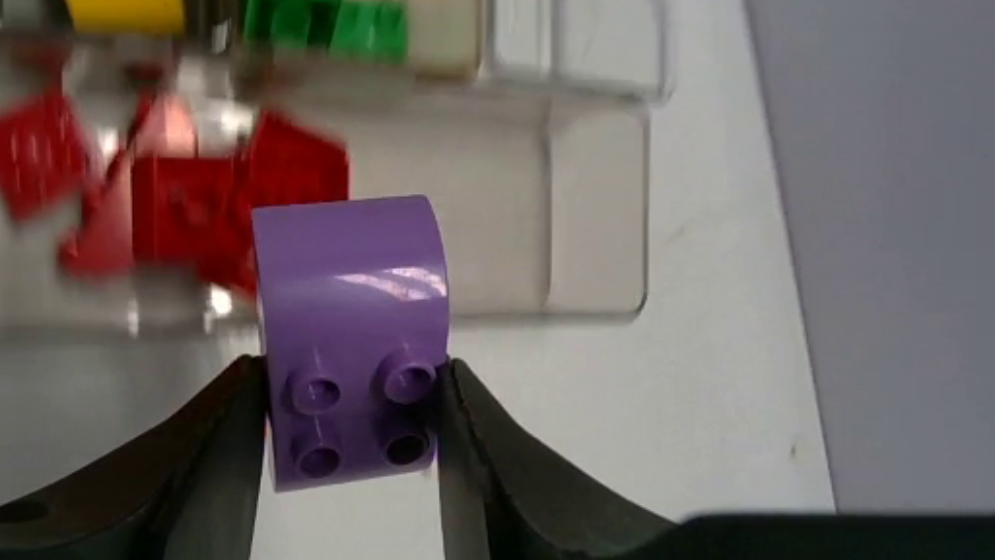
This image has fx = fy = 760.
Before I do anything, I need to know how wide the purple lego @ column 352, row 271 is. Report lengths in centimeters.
3.2 cm.

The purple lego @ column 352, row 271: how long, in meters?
0.053 m.

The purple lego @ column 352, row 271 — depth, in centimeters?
12.9 cm.

